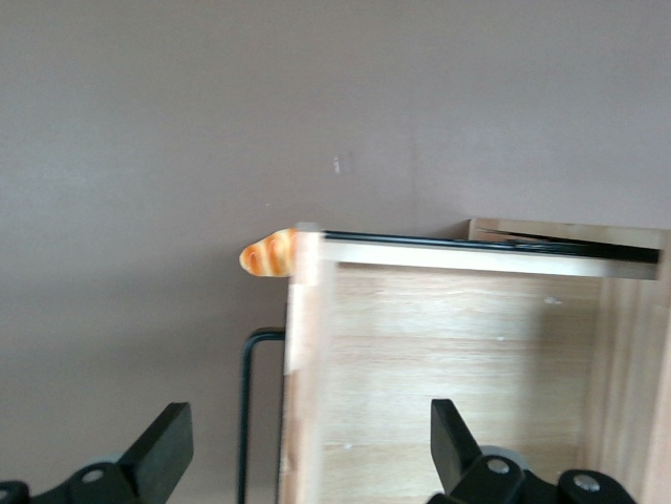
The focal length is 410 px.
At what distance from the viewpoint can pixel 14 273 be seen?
1.718ft

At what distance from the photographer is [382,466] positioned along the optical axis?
1.260ft

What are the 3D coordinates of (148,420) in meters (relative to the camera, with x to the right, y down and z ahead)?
(-0.265, 0.226, 0.564)

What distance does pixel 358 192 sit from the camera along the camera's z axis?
1.830 feet

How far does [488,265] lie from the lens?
30.3cm

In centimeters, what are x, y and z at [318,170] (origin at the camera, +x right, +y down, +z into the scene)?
(-2.8, -11.8, 54.8)

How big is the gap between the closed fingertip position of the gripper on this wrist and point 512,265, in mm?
207

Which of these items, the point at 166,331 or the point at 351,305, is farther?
the point at 166,331

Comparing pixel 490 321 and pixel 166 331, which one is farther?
pixel 166 331

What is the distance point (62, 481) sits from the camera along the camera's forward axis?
1.844 ft

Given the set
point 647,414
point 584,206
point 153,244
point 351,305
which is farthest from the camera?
point 584,206

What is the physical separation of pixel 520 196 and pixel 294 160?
32.5cm

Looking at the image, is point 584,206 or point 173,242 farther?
point 584,206

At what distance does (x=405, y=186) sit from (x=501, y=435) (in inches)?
12.87

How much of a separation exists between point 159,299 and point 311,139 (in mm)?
297

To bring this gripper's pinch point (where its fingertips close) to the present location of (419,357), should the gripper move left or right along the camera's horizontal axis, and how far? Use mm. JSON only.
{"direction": "right", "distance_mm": 87}

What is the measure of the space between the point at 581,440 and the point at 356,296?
0.265 meters

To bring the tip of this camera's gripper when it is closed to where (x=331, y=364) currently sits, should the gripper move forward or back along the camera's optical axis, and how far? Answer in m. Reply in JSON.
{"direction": "forward", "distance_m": 0.202}

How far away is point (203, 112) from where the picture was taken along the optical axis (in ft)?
1.719

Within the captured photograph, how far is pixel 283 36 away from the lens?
52.3cm

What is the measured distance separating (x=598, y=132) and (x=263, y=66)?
47.8 cm

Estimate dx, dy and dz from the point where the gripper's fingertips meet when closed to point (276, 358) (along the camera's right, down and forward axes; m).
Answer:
(-0.076, 0.089, 0.408)

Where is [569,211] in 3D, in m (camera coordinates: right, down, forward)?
(0.338, -0.068, 0.591)

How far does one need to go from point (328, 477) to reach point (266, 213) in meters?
0.326

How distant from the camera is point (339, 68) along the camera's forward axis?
0.534 meters

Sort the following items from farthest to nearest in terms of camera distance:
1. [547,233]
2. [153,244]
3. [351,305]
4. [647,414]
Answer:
[153,244], [547,233], [351,305], [647,414]

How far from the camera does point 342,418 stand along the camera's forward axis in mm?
373
